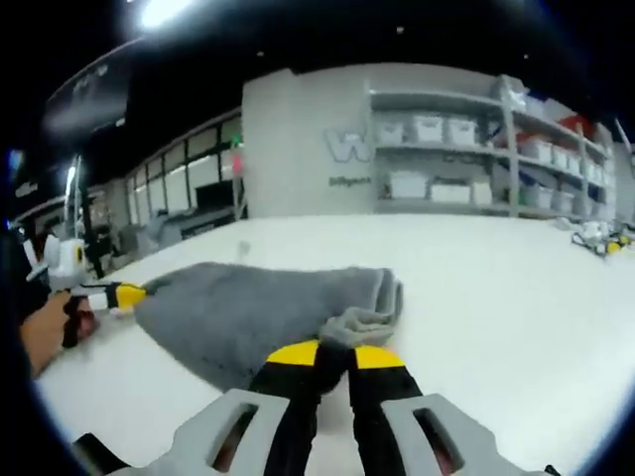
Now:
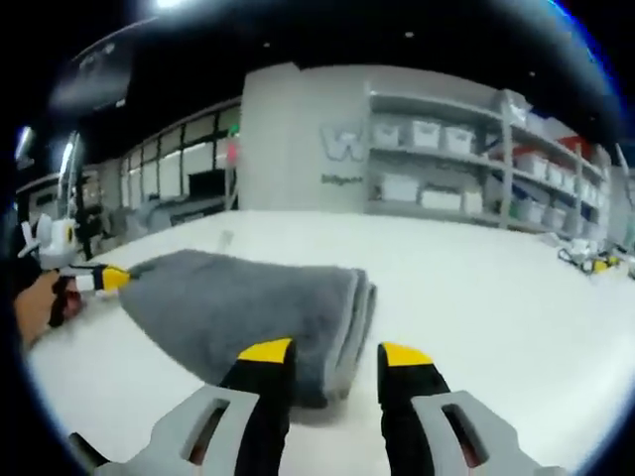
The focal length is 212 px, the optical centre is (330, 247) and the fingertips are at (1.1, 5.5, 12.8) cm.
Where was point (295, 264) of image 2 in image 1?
[313, 269]
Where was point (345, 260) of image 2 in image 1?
[362, 260]
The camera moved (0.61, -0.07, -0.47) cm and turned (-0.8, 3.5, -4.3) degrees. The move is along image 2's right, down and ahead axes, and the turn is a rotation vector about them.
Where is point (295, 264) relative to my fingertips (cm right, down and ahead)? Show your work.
Match in image 1: (313, 269)
Lens distortion: small
With the camera's turn undone = (313, 269) rotated by (0.8, -3.5, 4.3) degrees = (298, 264)
Shift in x = 298 − 295 = 3 px, too small to triangulate
Estimated depth ≈ 36.4 cm
Right of the camera ≈ -6.2 cm
Down from the camera ≈ 3.0 cm
Offset = (right, down, depth) − fingertips = (-6.2, 3.0, 36.4) − (1.1, 5.5, 12.8) = (-7.3, -2.5, 23.6) cm
Would the fingertips close on that exact spot? no
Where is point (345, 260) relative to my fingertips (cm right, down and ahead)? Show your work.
Match in image 1: (362, 260)
Lens distortion: small
With the camera's turn undone = (362, 260) rotated by (0.8, -3.5, 4.3) degrees = (348, 259)
Shift in x = 348 − 345 = 3 px, too small to triangulate
Estimated depth ≈ 38.9 cm
Right of the camera = (x − centre x) × depth ÷ focal length = (345 − 330) × 38.9 ÷ 212 = 2.8 cm
Down from the camera = (y − centre y) × depth ÷ focal length = (260 − 247) × 38.9 ÷ 212 = 2.4 cm
Offset = (right, down, depth) − fingertips = (2.8, 2.4, 38.9) − (1.1, 5.5, 12.8) = (1.7, -3.1, 26.1) cm
Would the fingertips close on that exact spot? no
